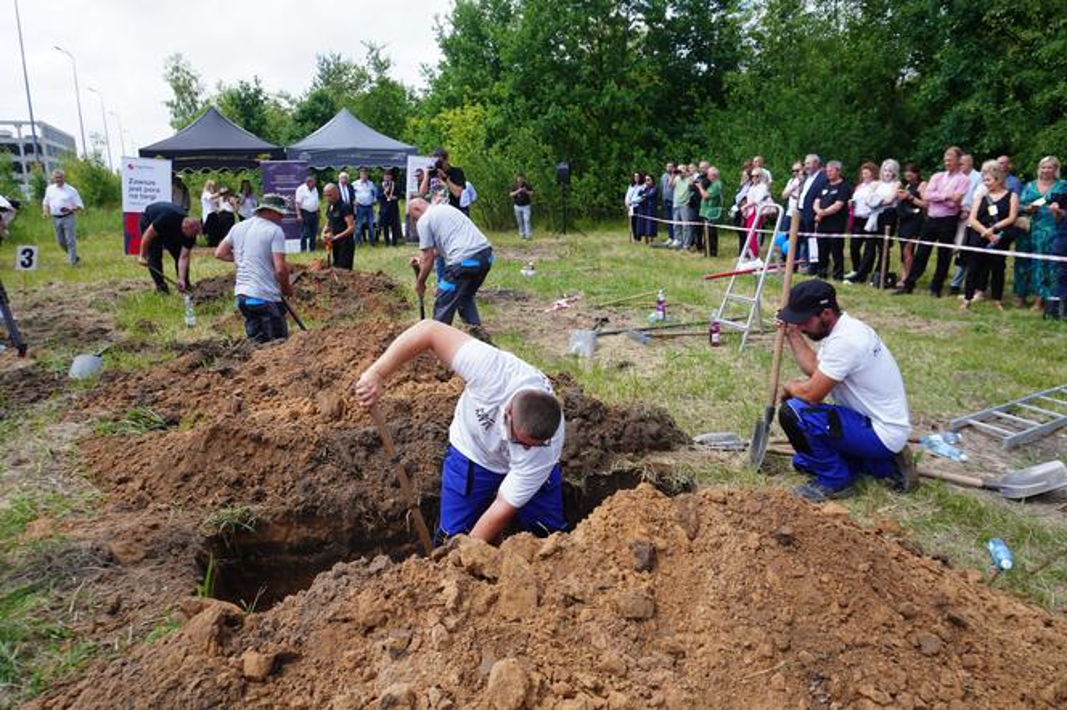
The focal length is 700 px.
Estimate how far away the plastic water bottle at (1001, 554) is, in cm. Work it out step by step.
Endpoints: (994, 538), (1006, 571)
True span ≈ 17.4 cm
Apparent span = √((1006 - 994)² + (571 - 538)²) = 35 px
Depth = focal length · true span / apparent span = 700 · 17.4 / 35 = 348.0 cm
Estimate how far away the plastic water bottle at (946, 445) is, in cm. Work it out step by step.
Endpoints: (918, 442), (968, 455)
True span ≈ 35.7 cm
Apparent span = √((968 - 918)² + (455 - 442)²) = 52 px
Depth = focal length · true span / apparent span = 700 · 35.7 / 52 = 480.6 cm
